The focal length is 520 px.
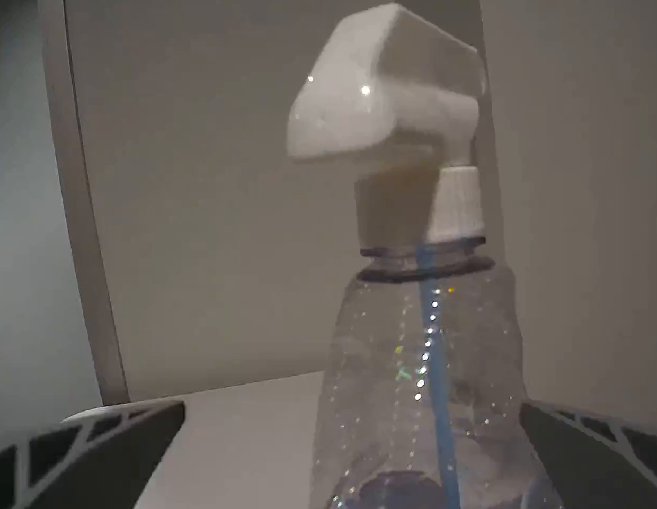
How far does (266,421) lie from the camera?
21.68 inches

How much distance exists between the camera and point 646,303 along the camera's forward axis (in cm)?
46.8

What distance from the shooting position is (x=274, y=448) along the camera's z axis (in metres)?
0.490

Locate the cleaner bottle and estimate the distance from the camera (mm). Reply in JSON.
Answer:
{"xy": [430, 476], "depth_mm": 113}

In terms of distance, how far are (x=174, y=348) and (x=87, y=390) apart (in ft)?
5.798

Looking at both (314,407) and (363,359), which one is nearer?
(363,359)

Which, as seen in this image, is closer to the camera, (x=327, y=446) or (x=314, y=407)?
(x=327, y=446)

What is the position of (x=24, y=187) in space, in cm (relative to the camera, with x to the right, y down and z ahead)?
(-124.7, -27.7, 204.8)

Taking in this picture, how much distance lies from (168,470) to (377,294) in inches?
16.87

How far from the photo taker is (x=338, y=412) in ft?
0.408

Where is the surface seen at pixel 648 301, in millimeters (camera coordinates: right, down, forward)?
(310, 44, 468)

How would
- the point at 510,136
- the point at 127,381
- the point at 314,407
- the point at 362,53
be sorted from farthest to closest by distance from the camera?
1. the point at 127,381
2. the point at 314,407
3. the point at 510,136
4. the point at 362,53

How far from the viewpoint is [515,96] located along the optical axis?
437mm

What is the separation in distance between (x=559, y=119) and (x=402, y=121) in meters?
0.405

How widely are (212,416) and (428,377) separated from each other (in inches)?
20.30

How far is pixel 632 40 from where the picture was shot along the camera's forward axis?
17.37 inches

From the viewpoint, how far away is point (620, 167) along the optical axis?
0.452m

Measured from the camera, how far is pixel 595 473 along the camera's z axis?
0.269 feet
